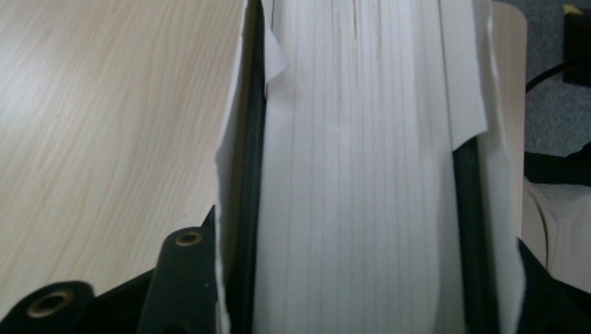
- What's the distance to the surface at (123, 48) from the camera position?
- 30.8cm.
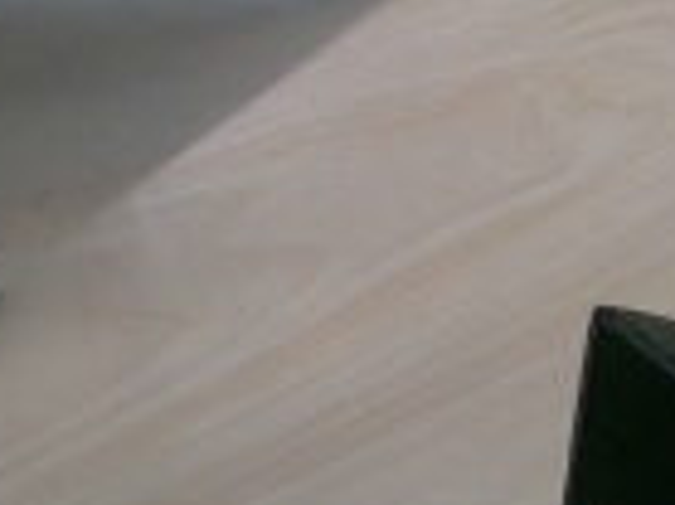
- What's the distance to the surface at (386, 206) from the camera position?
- 28.1cm.
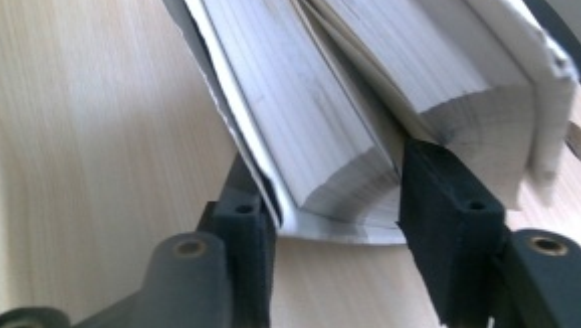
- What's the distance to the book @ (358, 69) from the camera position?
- 9.7cm.
